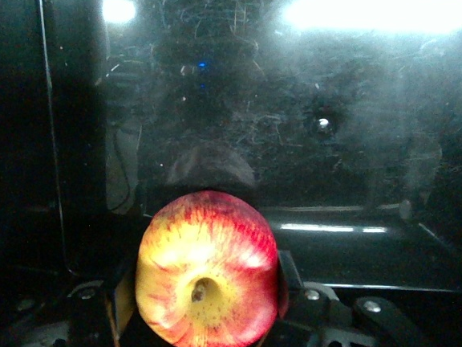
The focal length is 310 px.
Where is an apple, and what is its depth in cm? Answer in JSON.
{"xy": [208, 267], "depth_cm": 12.4}
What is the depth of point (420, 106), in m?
0.170
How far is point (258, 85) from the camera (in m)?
0.165
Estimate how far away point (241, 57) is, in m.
0.161
